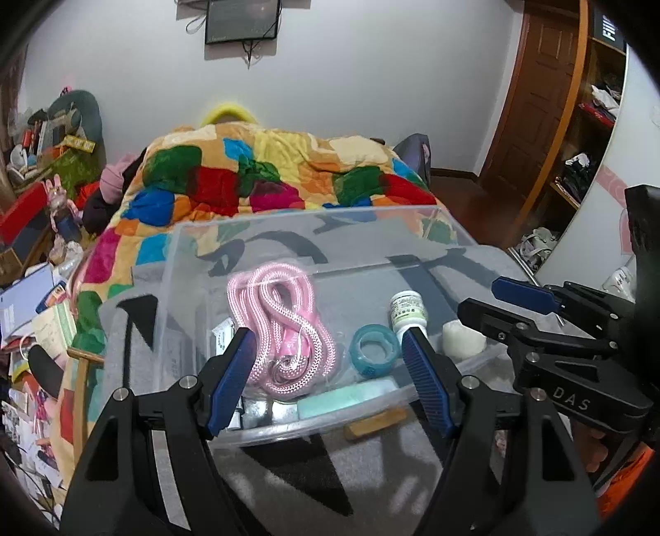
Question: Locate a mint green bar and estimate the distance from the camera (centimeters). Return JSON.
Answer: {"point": [347, 398], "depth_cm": 15.4}

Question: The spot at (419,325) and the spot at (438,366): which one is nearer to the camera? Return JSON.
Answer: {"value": "spot at (438,366)"}

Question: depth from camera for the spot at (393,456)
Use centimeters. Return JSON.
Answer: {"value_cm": 13.9}

